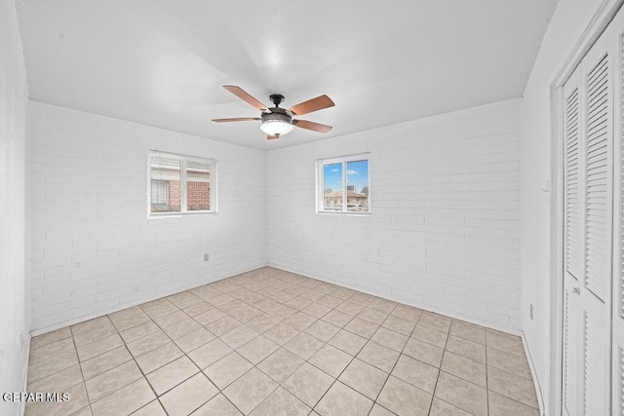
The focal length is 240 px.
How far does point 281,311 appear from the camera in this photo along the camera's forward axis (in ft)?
10.0

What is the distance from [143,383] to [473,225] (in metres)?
3.52

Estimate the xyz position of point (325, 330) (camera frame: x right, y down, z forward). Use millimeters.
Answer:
(146, 1359, 2605)

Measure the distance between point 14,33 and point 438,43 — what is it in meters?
2.65

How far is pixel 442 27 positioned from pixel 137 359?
11.6 ft

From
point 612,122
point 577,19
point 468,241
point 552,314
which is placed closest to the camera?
point 612,122

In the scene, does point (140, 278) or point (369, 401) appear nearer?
point (369, 401)

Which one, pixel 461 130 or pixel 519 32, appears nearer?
pixel 519 32

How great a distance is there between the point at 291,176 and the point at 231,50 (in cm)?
296

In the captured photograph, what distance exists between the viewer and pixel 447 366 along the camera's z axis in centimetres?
203

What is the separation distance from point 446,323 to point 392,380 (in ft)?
4.01

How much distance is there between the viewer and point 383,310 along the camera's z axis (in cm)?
306

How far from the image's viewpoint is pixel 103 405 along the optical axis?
1.65 m

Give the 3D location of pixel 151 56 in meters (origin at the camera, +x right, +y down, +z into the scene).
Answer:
(-1.20, -1.13, 1.77)

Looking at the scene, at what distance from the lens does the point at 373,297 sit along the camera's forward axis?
3.45m

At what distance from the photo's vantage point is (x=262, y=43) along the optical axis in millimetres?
1605

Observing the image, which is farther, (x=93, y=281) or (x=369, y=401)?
(x=93, y=281)

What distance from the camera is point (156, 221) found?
344cm

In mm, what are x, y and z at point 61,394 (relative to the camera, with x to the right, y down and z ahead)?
(-1862, 1387, 1754)

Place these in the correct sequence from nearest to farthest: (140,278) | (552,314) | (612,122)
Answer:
(612,122), (552,314), (140,278)

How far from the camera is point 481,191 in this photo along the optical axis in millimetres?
2680

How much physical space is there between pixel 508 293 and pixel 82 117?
17.2ft

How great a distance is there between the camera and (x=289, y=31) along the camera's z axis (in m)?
1.50
